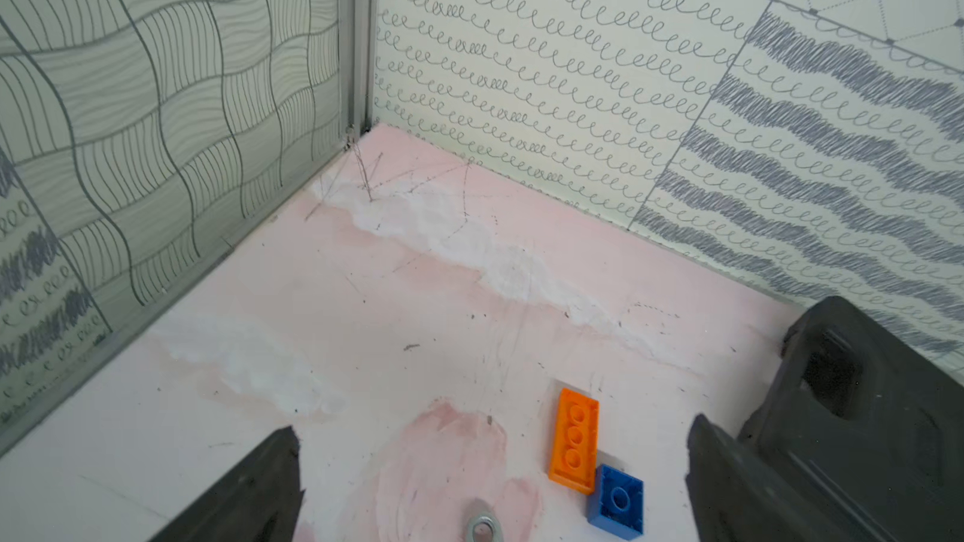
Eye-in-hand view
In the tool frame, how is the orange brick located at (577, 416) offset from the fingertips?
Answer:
6.5 cm to the right; 18.2 cm down; 15.7 cm forward
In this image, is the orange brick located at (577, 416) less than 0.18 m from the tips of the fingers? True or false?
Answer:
false
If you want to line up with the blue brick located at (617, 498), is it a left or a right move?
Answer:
right
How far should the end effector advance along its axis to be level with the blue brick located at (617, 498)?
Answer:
10.6 cm
